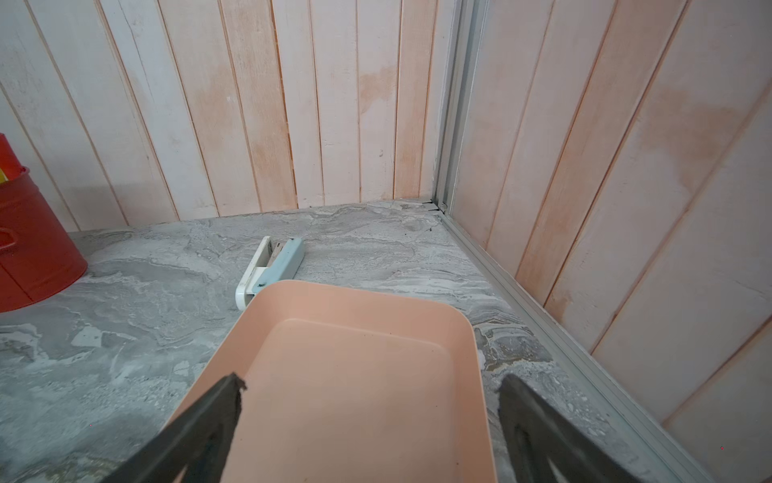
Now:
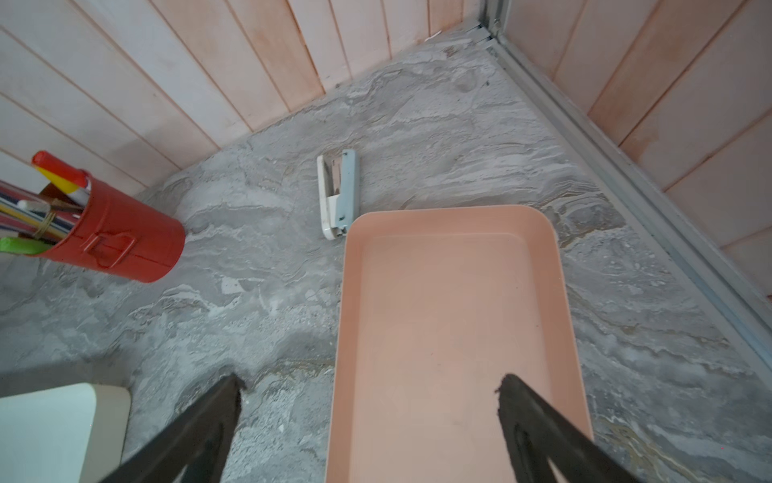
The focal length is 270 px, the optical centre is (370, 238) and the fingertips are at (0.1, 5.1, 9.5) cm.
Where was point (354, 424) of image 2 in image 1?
out of view
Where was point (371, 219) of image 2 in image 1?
[288, 286]
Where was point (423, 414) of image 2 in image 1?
out of view
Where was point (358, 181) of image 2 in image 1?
[295, 266]
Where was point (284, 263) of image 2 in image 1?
[172, 326]
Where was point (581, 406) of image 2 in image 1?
out of view
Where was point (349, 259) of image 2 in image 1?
[241, 321]
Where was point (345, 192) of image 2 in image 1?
[277, 265]
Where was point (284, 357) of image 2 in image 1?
[85, 449]
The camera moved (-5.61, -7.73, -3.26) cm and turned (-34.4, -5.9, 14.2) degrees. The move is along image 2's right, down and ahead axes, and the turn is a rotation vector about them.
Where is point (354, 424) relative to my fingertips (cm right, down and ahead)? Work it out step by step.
In image 1: out of view, so can't triangulate
Estimated depth ~ 24.9 cm
Right of the camera ~ -1.5 cm
Down from the camera ~ 16.0 cm
Offset = (right, down, depth) - fingertips = (-1.5, 16.0, 24.9) - (0.1, 5.1, 9.5) = (-1.6, 10.9, 15.4) cm
If I closed now, would that point be between the fingertips? no
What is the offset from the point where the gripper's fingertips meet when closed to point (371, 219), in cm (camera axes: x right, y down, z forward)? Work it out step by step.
In image 1: (288, 286)
Lens distortion: small
With the camera's turn undone = (288, 286) rotated by (34.4, 5.9, -14.2) degrees = (308, 136)
Parallax in y = 136 - 219 = -83 px
Pixels from centre = 136 - 238 = -102 px
Depth = (focal length * move down - pixels from centre * move ahead) / parallax = (270 * (-7.73) - (-102) * (-3.26)) / (-83) = (-2087.1 - 332.52) / (-83) = -2419.62 / (-83) = 29.2 cm
Right of the camera ~ 0.1 cm
Down from the camera ~ -1.9 cm
Offset = (right, down, depth) - fingertips = (0.1, -1.9, 29.2) - (0.1, 5.1, 9.5) = (0.0, -7.0, 19.7) cm
If I closed now, would that point be between the fingertips? no
